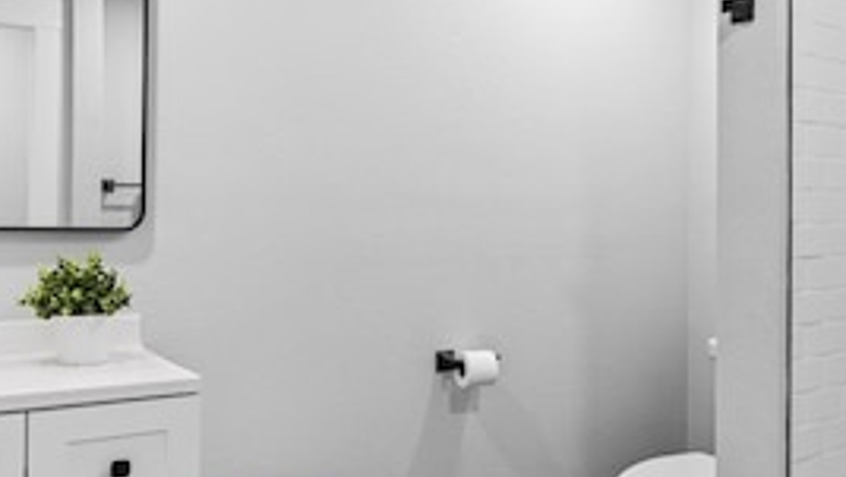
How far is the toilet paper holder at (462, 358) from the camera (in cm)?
277.3
